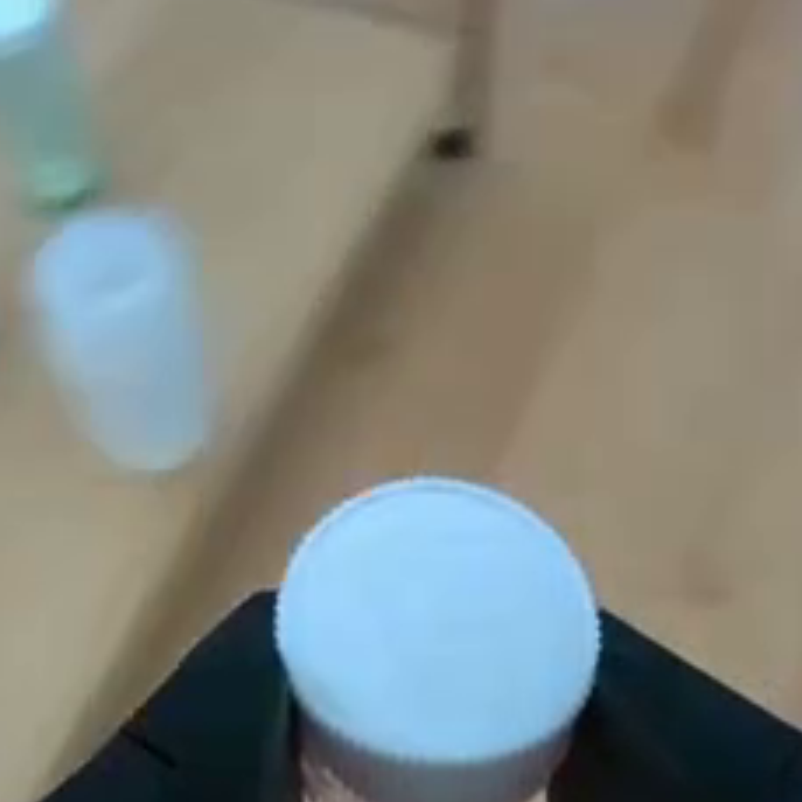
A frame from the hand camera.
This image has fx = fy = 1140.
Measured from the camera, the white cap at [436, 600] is 9 centimeters away.
